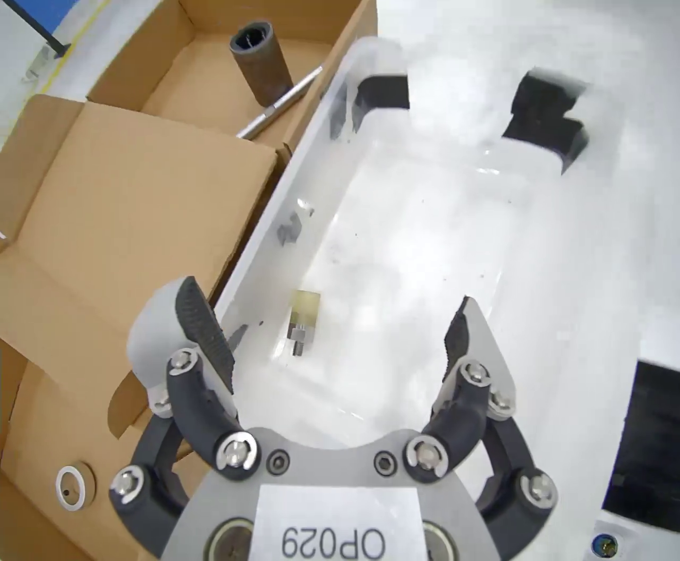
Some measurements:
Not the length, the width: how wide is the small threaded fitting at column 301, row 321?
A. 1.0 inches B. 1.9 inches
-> A
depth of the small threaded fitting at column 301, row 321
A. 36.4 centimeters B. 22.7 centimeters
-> B
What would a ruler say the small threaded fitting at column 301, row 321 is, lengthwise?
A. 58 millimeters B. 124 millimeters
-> A
